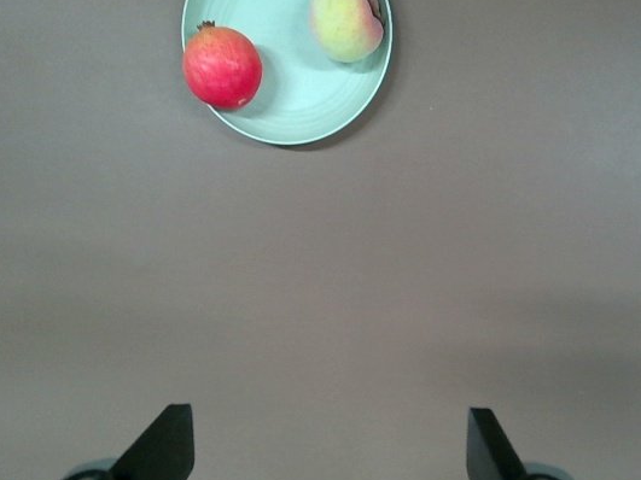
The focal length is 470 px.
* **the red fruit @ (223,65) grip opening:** 0.078 m.
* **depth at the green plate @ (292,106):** 0.524 m.
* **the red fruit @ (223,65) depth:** 0.454 m.
